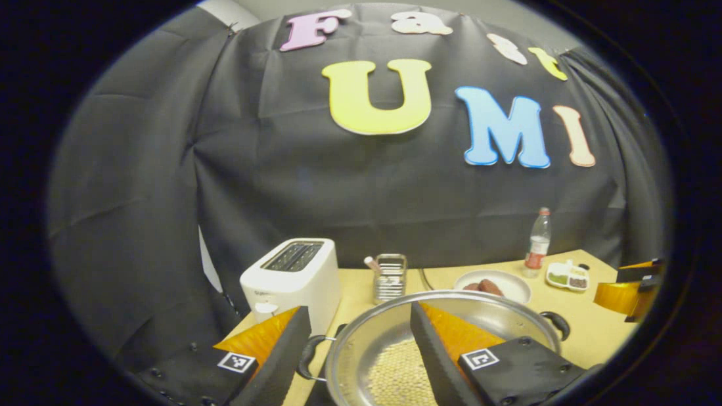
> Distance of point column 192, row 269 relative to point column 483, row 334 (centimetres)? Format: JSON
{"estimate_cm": 74.1}
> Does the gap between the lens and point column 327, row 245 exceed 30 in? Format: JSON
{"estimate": false}
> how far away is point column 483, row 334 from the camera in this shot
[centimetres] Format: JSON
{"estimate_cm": 7.7}
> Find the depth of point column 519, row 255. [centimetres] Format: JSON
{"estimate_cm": 61.4}
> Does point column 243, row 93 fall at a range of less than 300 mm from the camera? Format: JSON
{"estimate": false}
